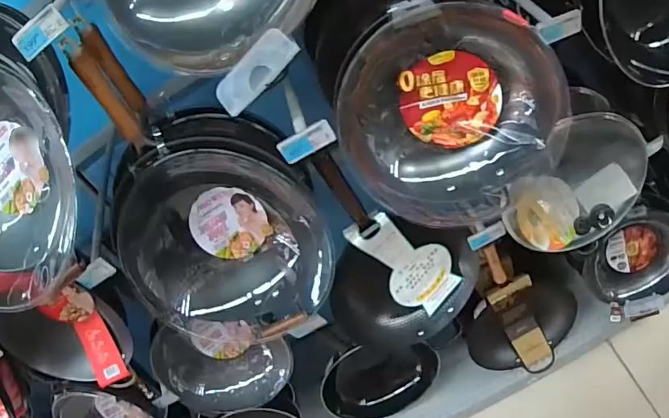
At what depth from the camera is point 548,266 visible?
1.292m

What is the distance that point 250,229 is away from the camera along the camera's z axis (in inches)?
35.32

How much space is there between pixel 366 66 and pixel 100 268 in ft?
1.853

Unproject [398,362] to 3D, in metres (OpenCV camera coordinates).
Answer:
(0.164, 0.426, 1.326)

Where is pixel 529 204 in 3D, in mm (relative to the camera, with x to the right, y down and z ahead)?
(419, -10, 1013)

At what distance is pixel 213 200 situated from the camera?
86.1 cm

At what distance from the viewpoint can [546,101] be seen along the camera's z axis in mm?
659

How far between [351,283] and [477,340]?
1.681 feet

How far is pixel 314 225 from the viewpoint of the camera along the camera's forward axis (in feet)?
2.587

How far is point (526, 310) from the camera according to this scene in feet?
4.232

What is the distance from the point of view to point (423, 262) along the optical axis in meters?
1.042

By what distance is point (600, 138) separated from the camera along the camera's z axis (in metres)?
0.833

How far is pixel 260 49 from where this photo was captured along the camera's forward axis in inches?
24.67

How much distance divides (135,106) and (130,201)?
0.481ft

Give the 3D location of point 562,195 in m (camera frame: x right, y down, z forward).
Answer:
(0.505, -0.031, 1.019)
